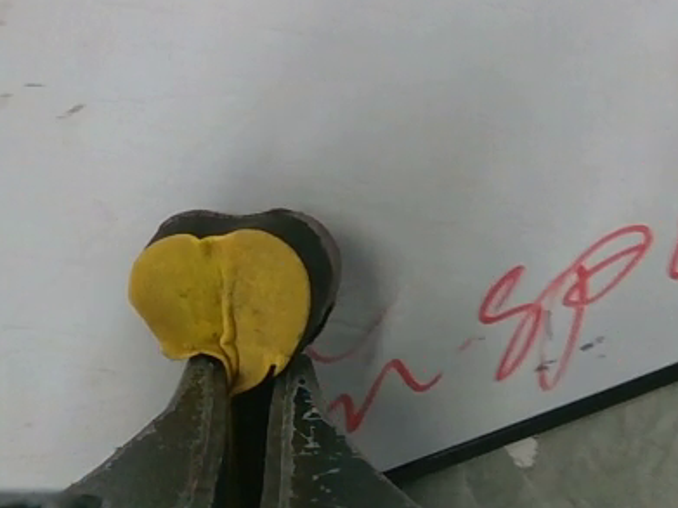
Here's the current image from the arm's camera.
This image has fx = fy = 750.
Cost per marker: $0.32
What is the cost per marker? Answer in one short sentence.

The cost per marker is $0.32.

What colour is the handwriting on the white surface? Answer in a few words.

Red

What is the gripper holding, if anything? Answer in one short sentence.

The gripper is holding a soft yellow and black object that looks like an eraser.

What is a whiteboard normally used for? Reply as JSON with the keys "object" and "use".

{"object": "whiteboard", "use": "writing and drawing with erasable markers"}

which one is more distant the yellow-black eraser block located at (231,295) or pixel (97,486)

the yellow-black eraser block located at (231,295)

